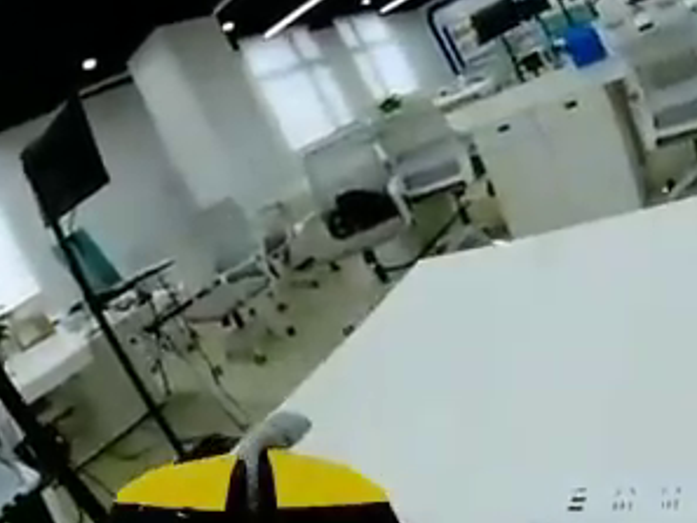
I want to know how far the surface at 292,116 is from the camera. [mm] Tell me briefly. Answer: From where the picture was taken, the surface at 292,116 is about 4962 mm away.
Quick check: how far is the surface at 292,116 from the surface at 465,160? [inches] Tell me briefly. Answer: Measured point to point, the surface at 292,116 and the surface at 465,160 are 109.2 in apart.
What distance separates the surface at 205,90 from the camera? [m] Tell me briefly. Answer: Seen from the camera, the surface at 205,90 lies at a depth of 4.166 m.
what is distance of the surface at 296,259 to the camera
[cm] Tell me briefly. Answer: The surface at 296,259 lies at roughly 384.3 cm from the camera.
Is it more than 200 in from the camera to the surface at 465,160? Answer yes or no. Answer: no
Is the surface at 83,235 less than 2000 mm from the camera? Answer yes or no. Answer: yes
